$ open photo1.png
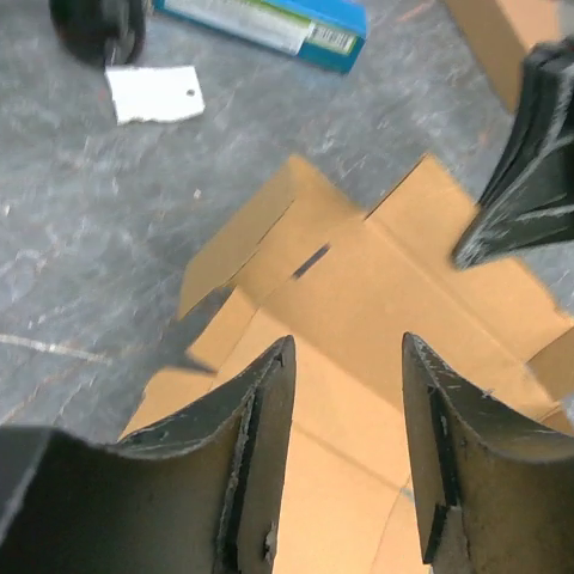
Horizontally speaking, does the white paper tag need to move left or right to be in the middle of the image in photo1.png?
right
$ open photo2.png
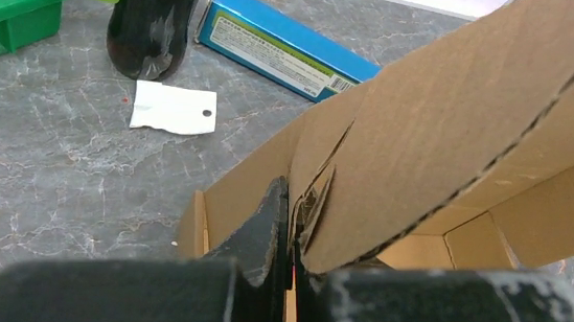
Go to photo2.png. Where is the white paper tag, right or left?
left
